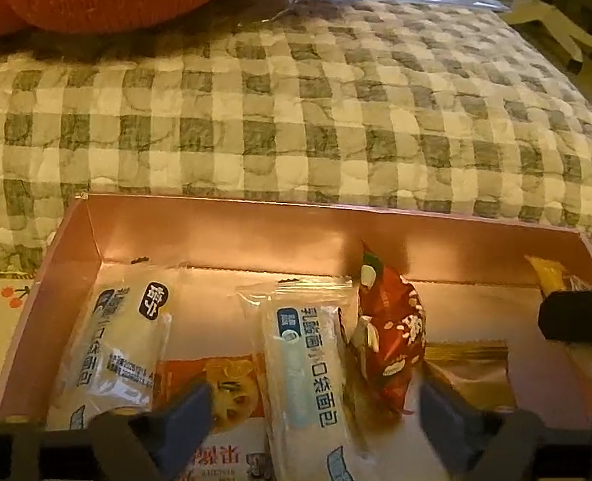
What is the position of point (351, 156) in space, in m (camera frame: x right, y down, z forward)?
(0.028, -0.042, 0.249)

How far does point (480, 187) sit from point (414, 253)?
57 mm

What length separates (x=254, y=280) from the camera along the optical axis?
9.64 inches

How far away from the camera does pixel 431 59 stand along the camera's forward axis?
11.67 inches

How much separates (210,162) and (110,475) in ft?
0.596

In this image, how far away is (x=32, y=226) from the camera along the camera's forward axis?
22.8 cm

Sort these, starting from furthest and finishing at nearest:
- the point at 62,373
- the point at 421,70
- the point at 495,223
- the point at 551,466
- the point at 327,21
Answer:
the point at 327,21 > the point at 421,70 > the point at 495,223 > the point at 62,373 > the point at 551,466

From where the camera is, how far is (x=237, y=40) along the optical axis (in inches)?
11.04

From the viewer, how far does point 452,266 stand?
0.248 meters

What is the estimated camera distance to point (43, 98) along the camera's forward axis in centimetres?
22.8

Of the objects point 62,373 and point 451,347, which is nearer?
point 62,373

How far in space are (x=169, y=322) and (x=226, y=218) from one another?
0.053 m

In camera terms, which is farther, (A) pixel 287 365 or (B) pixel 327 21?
(B) pixel 327 21

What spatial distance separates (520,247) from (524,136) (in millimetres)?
73

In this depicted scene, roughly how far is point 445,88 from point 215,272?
166 millimetres

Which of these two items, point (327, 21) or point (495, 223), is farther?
point (327, 21)

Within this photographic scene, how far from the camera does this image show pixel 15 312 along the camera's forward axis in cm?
21.8

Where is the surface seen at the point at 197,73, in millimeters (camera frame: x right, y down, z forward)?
(-52, -88, 252)

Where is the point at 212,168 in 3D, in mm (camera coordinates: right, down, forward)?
(-40, -35, 237)

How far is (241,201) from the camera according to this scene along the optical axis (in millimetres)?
222

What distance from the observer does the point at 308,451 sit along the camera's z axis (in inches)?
6.44

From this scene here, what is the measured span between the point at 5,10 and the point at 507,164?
28.6 cm

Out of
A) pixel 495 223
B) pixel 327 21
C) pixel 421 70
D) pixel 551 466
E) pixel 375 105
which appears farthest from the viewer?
pixel 327 21
